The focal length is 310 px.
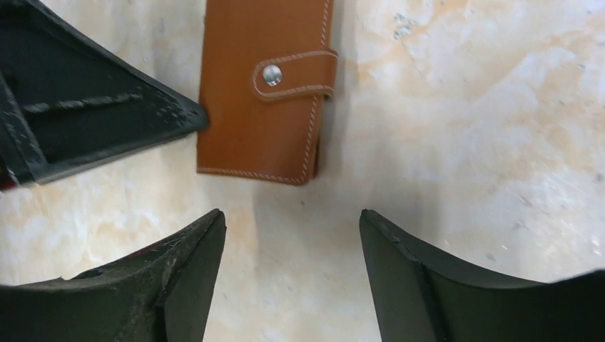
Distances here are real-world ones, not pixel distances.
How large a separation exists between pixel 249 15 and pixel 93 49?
75 mm

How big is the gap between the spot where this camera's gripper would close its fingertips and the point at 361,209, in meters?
0.034

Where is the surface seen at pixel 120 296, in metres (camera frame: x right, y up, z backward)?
(-0.037, -0.025, -0.062)

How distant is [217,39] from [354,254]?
13.7 cm

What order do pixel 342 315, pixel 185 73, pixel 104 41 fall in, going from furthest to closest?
pixel 104 41, pixel 185 73, pixel 342 315

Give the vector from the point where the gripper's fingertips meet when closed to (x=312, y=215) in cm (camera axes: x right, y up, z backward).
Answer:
(0.9, -0.2, -1.5)

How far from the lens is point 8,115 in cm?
10.1

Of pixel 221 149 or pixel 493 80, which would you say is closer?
pixel 493 80

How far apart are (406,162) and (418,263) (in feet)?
0.236

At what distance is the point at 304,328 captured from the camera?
6.55 inches

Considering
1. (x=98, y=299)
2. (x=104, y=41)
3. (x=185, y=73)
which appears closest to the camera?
(x=98, y=299)

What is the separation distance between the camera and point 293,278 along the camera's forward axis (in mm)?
169

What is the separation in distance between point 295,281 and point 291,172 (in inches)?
2.47

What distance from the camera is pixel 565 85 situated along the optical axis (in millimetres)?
123

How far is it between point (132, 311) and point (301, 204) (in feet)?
0.352

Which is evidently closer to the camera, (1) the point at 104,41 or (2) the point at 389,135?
(2) the point at 389,135

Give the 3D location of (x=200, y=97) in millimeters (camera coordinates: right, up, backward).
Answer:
(-58, 43, -175)

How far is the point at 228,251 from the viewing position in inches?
7.28

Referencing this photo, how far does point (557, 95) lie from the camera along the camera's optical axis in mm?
124

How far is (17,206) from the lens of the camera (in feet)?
0.884

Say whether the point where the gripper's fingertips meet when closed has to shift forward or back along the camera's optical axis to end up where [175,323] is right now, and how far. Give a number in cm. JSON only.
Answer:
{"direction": "back", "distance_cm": 5.9}

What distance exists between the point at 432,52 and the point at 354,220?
88 millimetres

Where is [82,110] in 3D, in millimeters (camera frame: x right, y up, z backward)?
(-89, 26, -124)

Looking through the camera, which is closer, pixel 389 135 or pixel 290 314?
pixel 389 135

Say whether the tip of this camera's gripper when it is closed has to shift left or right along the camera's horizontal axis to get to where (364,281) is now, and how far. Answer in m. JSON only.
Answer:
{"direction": "right", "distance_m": 0.035}

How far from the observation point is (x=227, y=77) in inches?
6.45

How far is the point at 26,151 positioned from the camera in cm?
10.3
